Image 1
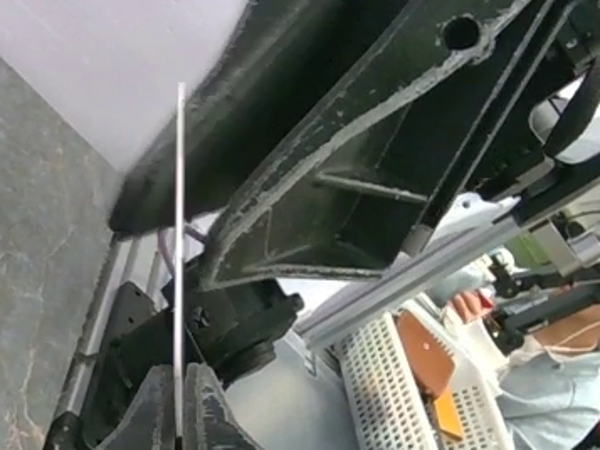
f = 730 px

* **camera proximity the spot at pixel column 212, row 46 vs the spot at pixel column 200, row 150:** spot at pixel column 200, row 150
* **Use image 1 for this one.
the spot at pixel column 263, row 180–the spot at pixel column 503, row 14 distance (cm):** 6.8
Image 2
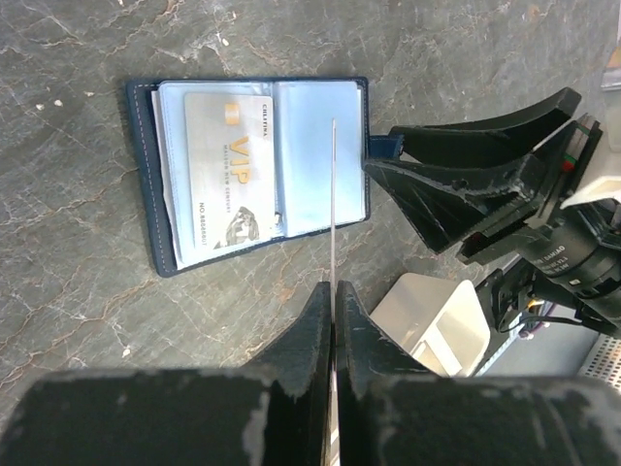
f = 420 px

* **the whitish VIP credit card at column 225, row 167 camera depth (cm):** 23.9
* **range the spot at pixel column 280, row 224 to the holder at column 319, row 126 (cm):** 6.7
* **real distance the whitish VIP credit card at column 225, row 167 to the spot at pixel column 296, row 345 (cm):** 16.9
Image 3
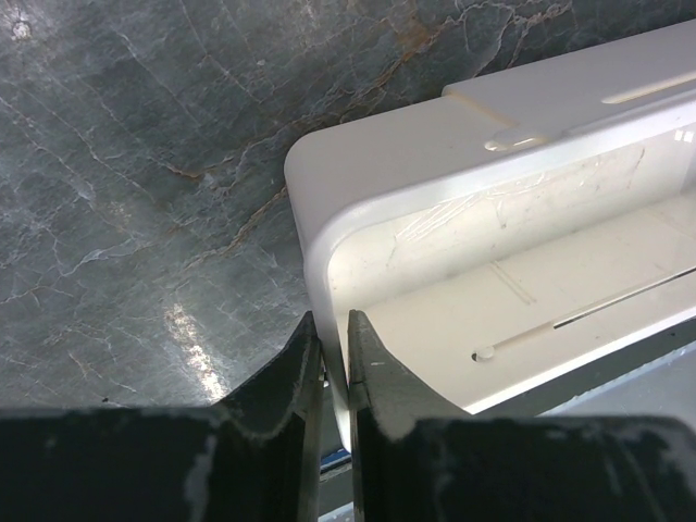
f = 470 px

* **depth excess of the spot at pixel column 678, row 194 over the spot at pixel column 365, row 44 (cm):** 8.6
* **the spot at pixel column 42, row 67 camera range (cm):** 11.5
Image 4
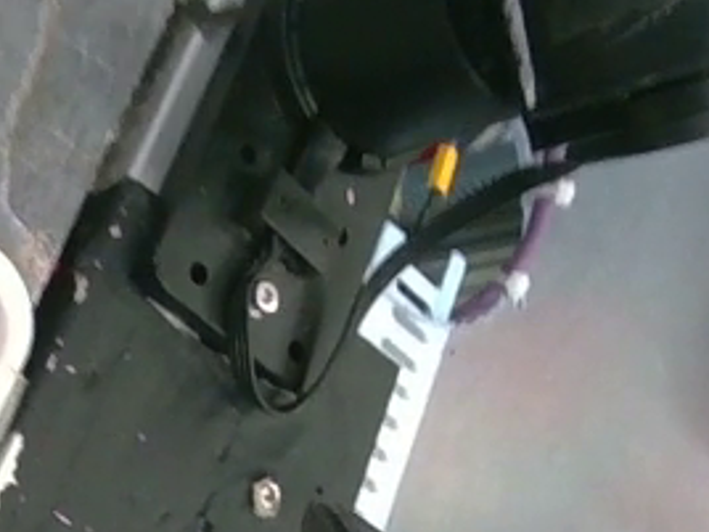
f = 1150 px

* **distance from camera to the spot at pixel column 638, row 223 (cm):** 48.5
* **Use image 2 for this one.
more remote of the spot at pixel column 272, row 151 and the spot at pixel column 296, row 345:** spot at pixel column 272, row 151
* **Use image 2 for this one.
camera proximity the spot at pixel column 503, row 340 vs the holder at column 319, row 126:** holder at column 319, row 126
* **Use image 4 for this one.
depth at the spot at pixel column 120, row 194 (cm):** 30.1
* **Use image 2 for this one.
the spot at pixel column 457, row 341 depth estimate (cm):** 37.6
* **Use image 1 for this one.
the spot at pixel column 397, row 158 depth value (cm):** 19.6
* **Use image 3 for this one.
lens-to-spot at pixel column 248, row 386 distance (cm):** 8.8
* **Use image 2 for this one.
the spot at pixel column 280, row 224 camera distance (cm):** 27.4
